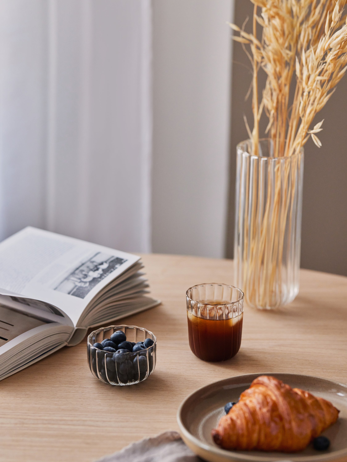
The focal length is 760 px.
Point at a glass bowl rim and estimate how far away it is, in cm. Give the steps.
Position in the image: (120, 325)
Edge pixels: (87, 338), (156, 337)
Apparent size = √((156 - 87)² + (338 - 337)²) = 69 px
True size ≈ 9.3 cm
Distance from the camera = focal length · true size / apparent size = 760 · 9.3 / 69 = 102.4 cm
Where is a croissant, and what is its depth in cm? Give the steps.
Position in the image: (274, 418)
Edge pixels: (212, 431), (338, 410)
Apparent size = √((338 - 212)² + (431 - 410)²) = 128 px
True size ≈ 14.7 cm
Distance from the camera = focal length · true size / apparent size = 760 · 14.7 / 128 = 87.3 cm
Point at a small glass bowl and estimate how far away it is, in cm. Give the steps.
Position in the image: (121, 361)
Edge pixels: (87, 356), (155, 357)
Apparent size = √((155 - 87)² + (357 - 356)²) = 68 px
True size ≈ 9.1 cm
Distance from the camera = focal length · true size / apparent size = 760 · 9.1 / 68 = 101.7 cm
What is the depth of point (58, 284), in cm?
121.8
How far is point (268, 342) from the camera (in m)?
1.14
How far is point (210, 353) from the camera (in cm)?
107.9
